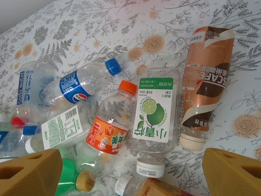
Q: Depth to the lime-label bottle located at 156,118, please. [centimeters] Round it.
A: 23 cm.
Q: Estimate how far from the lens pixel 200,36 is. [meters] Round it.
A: 0.21 m.
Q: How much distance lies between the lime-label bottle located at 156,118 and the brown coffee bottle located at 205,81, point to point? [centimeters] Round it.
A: 8 cm.
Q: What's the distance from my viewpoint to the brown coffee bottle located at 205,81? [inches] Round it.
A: 8 in.
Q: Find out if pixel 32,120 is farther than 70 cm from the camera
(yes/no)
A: No.
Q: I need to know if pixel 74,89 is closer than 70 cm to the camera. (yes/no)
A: Yes.
